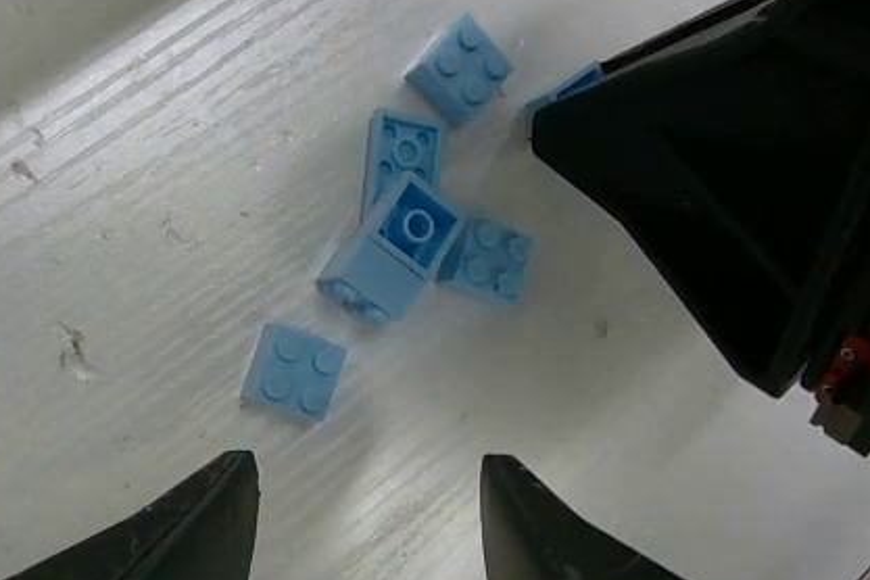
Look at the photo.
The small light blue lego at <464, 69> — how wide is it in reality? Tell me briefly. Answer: roughly 1.8 centimeters
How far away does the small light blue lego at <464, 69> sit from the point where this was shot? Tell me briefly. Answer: Roughly 17.4 centimeters from the viewpoint.
